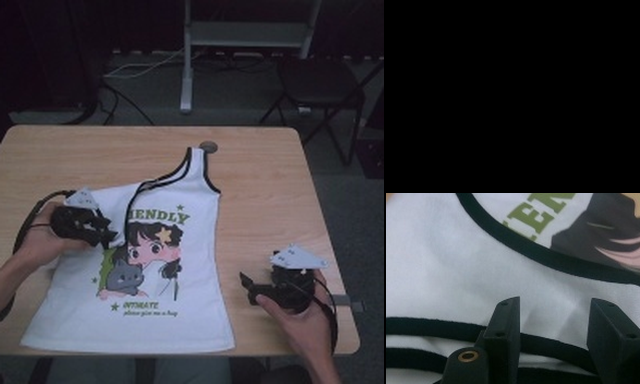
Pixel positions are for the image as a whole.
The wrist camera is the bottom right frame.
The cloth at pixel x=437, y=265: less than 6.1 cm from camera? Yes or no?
no
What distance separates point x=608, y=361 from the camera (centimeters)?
Depth: 7.3 cm.
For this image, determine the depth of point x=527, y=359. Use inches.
Roughly 3.6 in from the viewpoint.
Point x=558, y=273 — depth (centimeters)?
Maybe 10.8 cm.
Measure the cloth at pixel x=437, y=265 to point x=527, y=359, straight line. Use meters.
Roughly 0.061 m in a straight line.
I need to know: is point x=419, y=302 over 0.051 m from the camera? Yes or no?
yes
